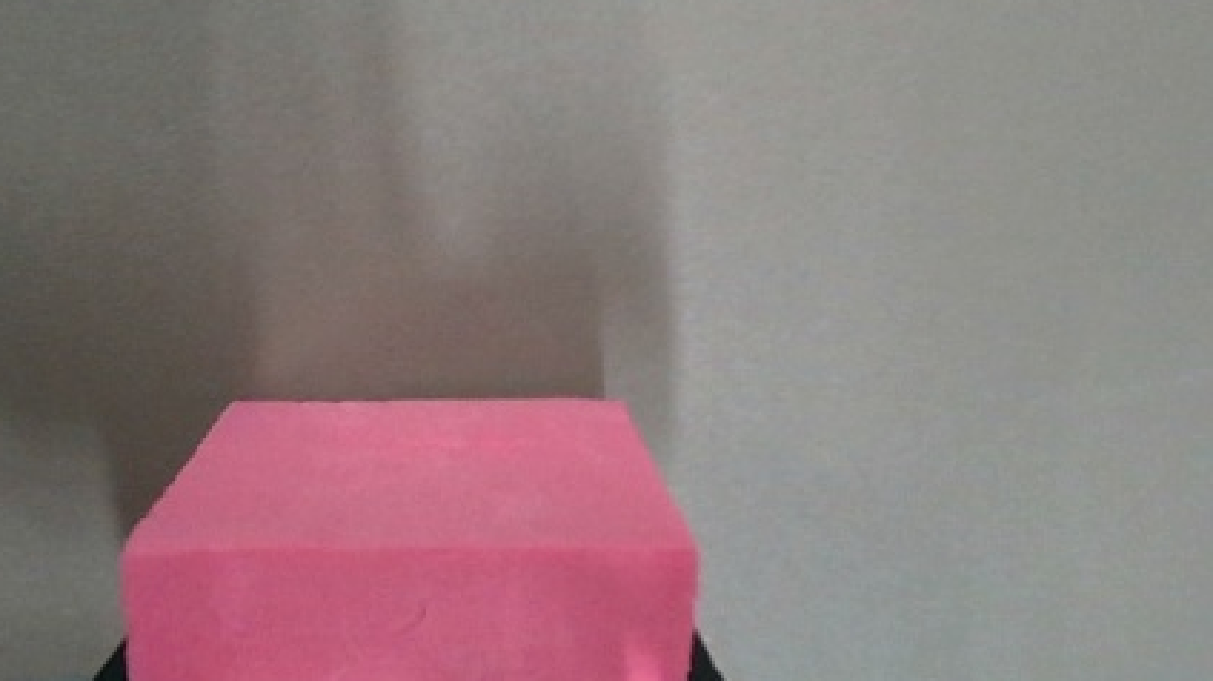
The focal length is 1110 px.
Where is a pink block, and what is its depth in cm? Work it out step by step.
Position in the image: (410, 616)
Endpoints: (130, 659), (688, 659)
Apparent size = 688 - 130 = 558 px
True size ~ 5.5 cm
Depth = focal length * true size / apparent size = 1110 * 5.5 / 558 = 10.9 cm
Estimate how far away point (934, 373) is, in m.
0.19
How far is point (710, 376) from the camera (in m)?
0.18
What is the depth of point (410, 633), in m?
0.11
